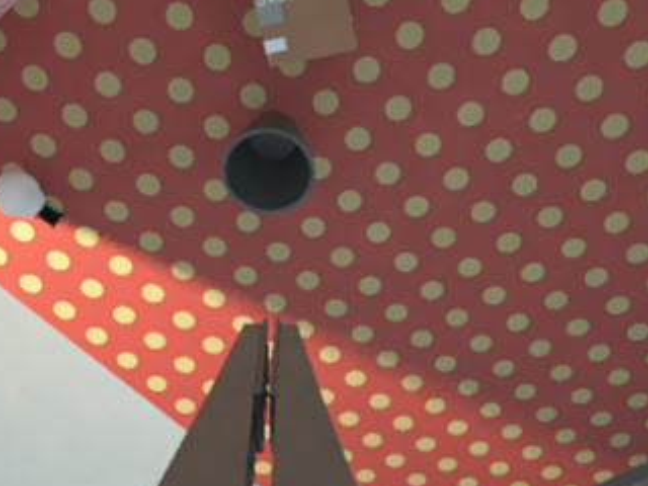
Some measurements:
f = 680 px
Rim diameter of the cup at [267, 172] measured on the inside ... 1.8 inches
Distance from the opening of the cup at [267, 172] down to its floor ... 1.9 inches
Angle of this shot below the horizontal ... 58 degrees
